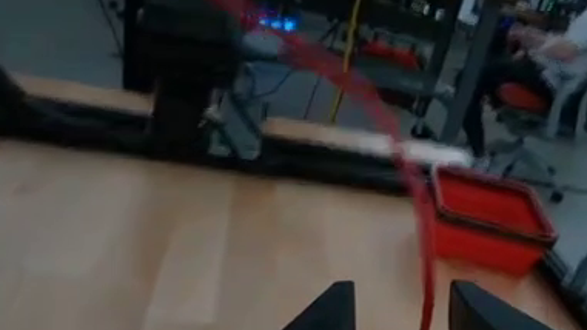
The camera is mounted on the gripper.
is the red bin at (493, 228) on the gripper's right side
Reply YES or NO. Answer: YES
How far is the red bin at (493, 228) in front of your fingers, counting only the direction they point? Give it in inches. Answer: Approximately 12.4 inches.
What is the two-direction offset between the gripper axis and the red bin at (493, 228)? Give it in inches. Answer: Right: 4.3 inches, then down: 4.3 inches.
